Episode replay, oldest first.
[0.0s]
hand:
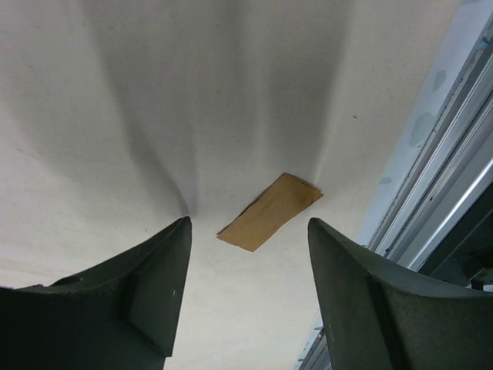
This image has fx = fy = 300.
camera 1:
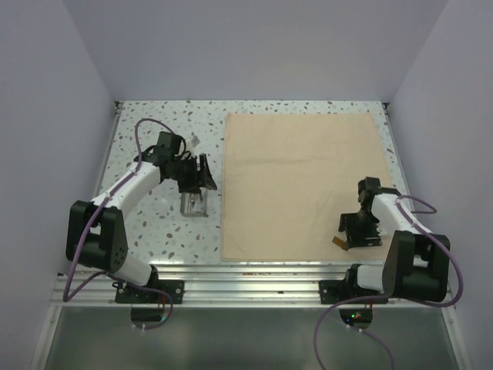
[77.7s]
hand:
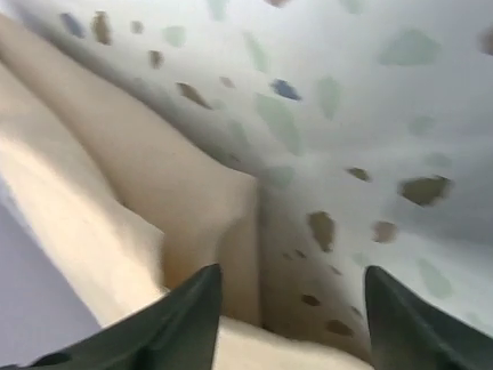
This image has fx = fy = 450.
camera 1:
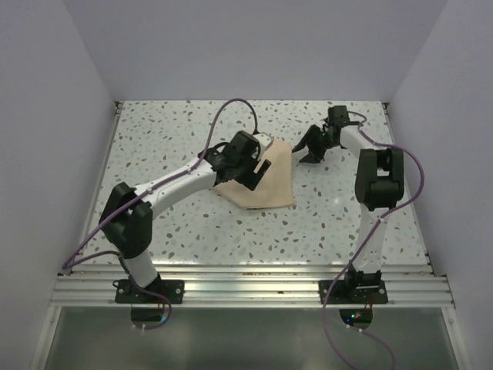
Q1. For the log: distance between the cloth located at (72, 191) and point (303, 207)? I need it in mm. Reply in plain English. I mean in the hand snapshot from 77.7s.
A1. Straight line: 93 mm.

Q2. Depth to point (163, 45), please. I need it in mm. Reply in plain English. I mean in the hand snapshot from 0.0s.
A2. It's about 92 mm away.

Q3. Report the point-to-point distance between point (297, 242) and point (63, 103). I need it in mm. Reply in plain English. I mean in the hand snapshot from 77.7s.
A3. Around 120 mm.

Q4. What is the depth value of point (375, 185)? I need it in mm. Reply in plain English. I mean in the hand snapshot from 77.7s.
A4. The camera is 149 mm from point (375, 185).

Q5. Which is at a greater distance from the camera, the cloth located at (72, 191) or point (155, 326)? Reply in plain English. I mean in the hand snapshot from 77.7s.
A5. The cloth located at (72, 191) is further.

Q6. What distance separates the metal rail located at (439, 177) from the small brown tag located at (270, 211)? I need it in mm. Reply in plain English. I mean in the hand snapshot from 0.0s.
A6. Close to 91 mm.

